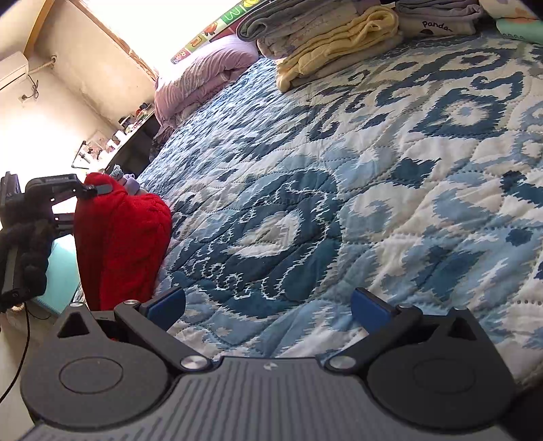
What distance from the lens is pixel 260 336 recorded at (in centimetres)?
16.2

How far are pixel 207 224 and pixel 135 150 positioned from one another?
209.3 centimetres

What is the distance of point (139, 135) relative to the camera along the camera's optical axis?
6.030 ft

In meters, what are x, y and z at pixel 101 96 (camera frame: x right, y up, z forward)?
(-1.576, 1.246, 1.753)

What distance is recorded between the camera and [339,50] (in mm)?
333

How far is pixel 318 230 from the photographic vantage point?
18.3cm

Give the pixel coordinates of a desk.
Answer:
(132, 149)

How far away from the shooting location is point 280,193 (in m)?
0.240

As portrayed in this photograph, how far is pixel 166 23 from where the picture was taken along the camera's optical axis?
4.220 feet

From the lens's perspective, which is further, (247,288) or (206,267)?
(206,267)

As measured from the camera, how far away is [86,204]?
0.266m

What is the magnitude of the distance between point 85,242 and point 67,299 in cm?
120.3

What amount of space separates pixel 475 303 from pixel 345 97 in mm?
285

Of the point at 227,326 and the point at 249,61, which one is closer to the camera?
the point at 227,326

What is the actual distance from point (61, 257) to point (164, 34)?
5.538 ft

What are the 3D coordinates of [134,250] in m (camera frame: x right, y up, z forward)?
(-0.169, -0.027, 0.286)

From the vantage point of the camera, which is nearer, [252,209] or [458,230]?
[458,230]

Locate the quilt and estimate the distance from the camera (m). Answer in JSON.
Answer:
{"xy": [373, 170], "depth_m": 0.177}

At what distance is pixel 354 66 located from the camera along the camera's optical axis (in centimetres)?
34.4
